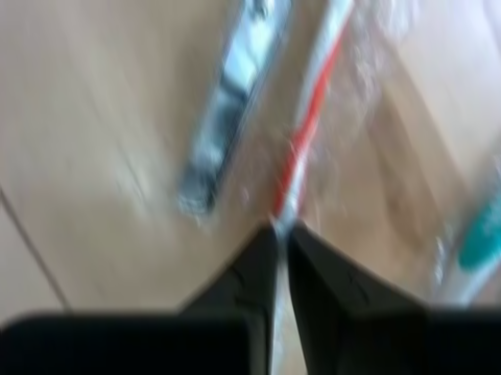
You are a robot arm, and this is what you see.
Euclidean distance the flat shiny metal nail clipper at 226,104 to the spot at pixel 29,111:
2.4 inches
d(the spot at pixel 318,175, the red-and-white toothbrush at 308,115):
0.8 inches
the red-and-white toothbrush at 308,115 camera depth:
4.3 inches
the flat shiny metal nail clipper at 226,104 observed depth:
4.3 inches
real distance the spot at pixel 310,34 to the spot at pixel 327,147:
1.5 inches
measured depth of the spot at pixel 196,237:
4.5 inches
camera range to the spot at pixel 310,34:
4.4 inches
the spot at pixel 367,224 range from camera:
4.7 inches
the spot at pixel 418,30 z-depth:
4.6 inches
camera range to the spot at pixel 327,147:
4.6 inches
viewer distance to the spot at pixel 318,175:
4.6 inches
